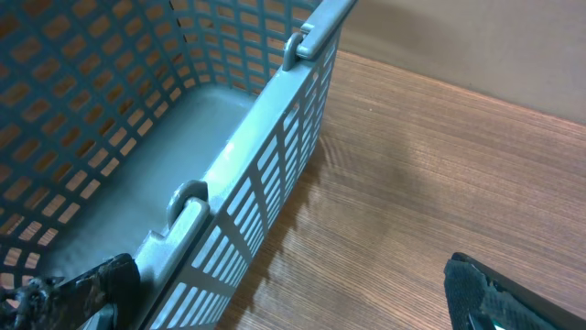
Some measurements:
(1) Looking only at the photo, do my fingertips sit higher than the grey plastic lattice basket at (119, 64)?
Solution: No.
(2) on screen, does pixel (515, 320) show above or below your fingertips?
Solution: Below.
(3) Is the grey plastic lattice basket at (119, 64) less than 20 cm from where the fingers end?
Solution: No.
